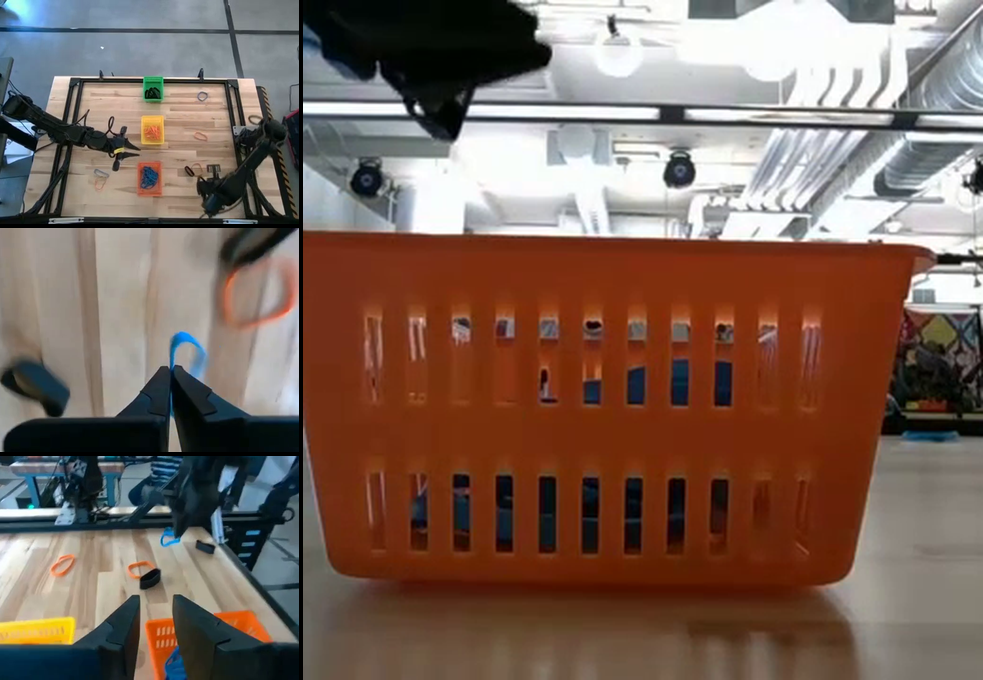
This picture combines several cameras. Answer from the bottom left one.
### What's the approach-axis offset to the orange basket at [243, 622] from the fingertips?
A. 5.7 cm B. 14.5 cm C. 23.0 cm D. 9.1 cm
B. 14.5 cm

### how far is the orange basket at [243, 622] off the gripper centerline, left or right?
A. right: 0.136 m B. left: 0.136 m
A. right: 0.136 m

